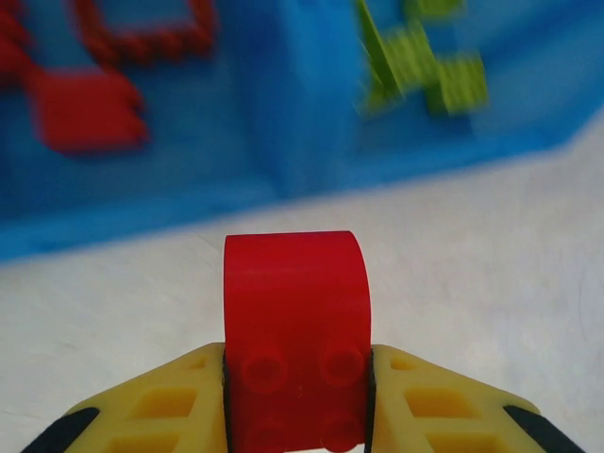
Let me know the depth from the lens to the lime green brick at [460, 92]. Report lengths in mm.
227 millimeters
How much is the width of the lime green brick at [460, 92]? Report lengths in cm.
4 centimeters
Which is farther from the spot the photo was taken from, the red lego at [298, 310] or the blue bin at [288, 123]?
The blue bin
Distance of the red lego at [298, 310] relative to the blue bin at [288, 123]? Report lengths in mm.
86 millimeters
